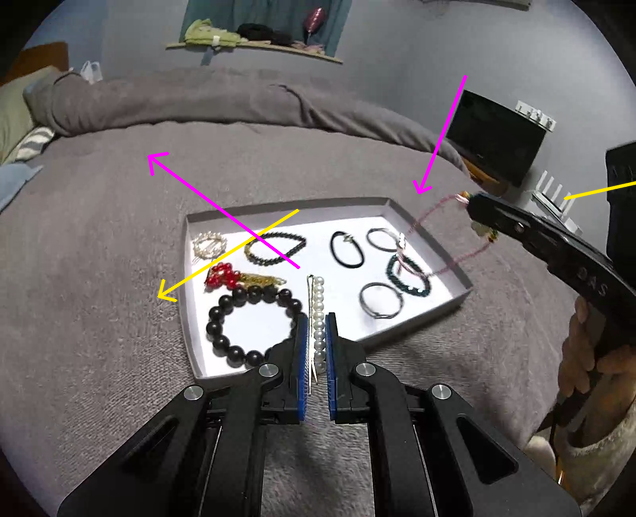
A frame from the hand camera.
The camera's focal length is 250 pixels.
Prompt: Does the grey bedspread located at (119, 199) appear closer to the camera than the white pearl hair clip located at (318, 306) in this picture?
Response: no

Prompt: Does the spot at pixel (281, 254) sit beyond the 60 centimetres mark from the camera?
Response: no

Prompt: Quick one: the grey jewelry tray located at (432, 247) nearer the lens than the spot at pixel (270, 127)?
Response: yes

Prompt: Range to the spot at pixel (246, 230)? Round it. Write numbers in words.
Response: twenty-nine centimetres

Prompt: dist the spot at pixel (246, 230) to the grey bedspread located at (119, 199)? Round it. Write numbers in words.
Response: twenty-three centimetres

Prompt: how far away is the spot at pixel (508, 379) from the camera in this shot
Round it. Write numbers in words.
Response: twenty-one centimetres

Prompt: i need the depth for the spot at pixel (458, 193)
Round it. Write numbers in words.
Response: sixty centimetres

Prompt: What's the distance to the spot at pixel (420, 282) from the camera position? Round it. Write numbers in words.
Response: twenty-eight centimetres

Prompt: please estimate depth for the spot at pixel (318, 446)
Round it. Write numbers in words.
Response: thirteen centimetres

